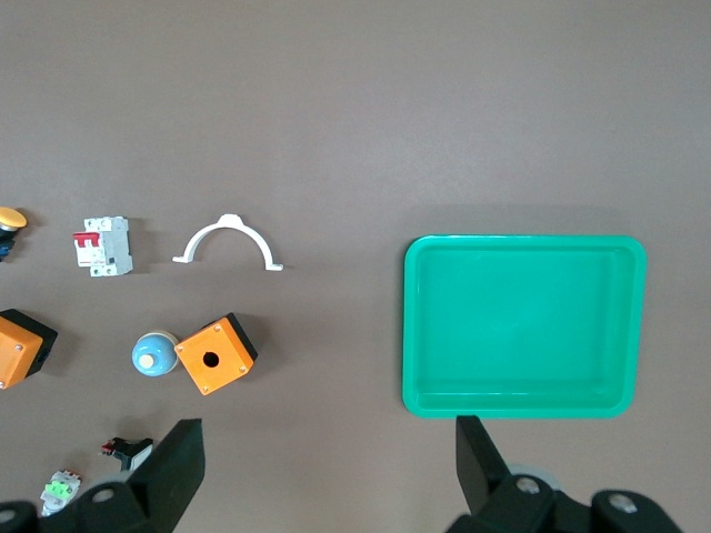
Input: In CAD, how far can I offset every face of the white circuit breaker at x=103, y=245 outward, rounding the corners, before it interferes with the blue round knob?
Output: 9.1cm
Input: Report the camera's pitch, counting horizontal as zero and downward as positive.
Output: 82°
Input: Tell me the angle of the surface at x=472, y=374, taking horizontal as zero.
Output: 0°
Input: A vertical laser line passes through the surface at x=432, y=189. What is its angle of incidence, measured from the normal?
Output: 0°
